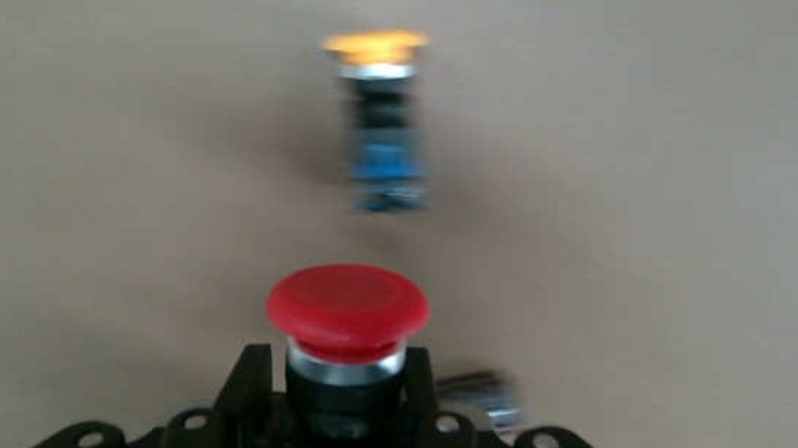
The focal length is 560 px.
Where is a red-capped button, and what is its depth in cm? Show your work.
Location: (348, 313)
Opposite edges: (267, 313), (428, 313)
Size in pixels = 428 − 267 = 161 px
Real size ≈ 4.2 cm
Distance = focal length × real size ÷ size in pixels = 560 × 4.2 ÷ 161 = 14.6 cm
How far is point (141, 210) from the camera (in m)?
0.288
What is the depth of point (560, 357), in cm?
30.0
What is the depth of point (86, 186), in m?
0.286
